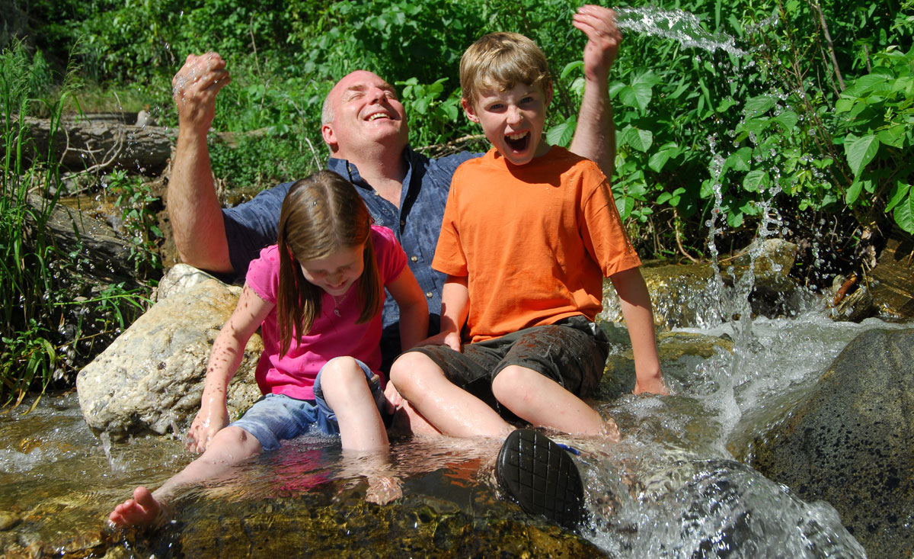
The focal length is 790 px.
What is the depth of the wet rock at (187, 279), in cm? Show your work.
Endpoints: (151, 297), (209, 273)
Actual size ≈ 27.8 cm
Apparent size = sqrt((209 - 151)^2 + (297 - 273)^2) = 63 px
Depth = focal length * actual size / apparent size = 790 * 27.8 / 63 = 348.6 cm
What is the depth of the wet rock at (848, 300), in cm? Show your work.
Endpoints: (827, 300), (873, 299)
Actual size ≈ 22.7 cm
Apparent size = sqrt((873 - 827)^2 + (300 - 299)^2) = 46 px
Depth = focal length * actual size / apparent size = 790 * 22.7 / 46 = 389.8 cm
